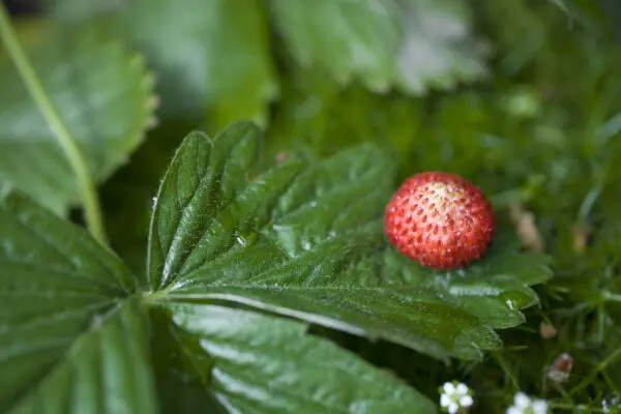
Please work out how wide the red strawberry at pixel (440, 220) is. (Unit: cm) About 1.2cm
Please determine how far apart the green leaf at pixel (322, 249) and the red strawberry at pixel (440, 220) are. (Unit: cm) About 1.3cm
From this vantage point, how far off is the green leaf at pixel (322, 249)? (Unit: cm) About 11.5cm
